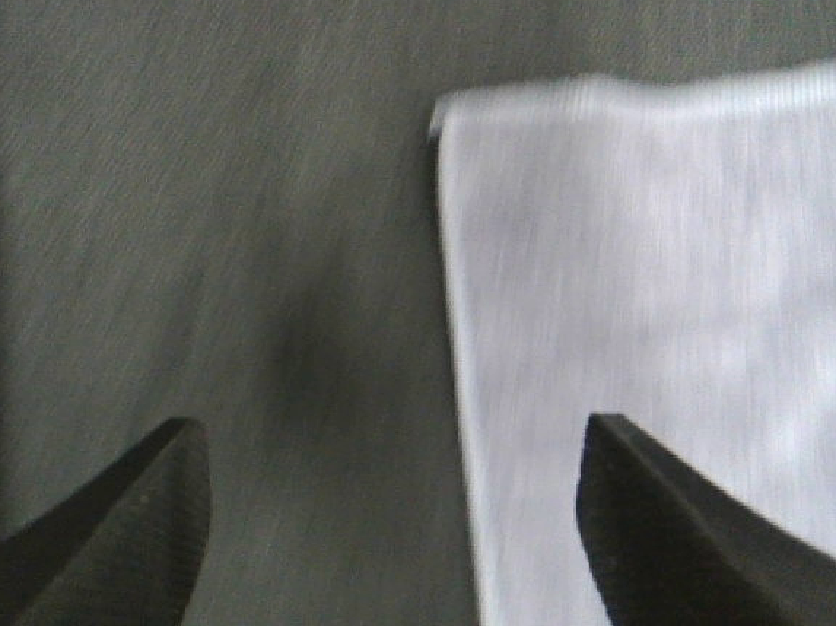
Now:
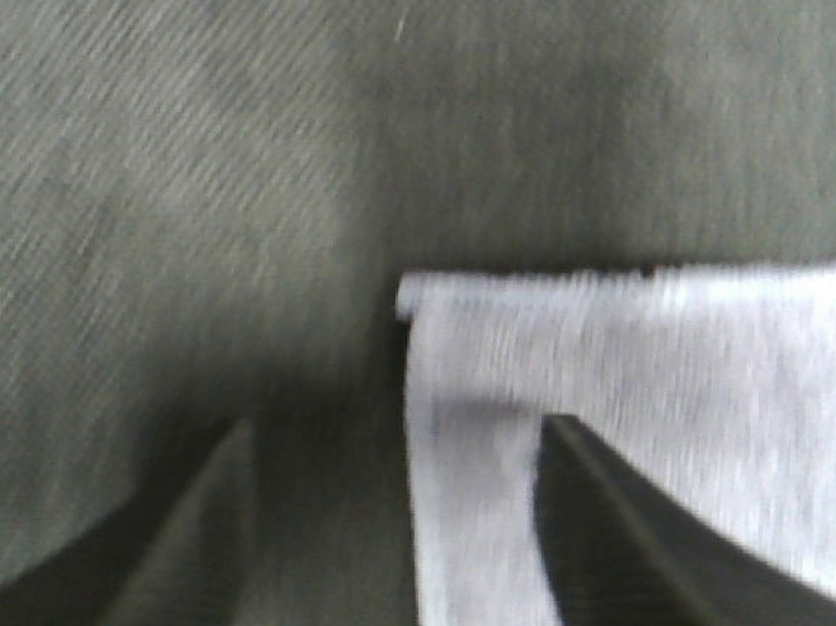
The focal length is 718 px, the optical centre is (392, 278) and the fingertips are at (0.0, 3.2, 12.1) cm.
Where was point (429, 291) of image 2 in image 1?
[453, 110]
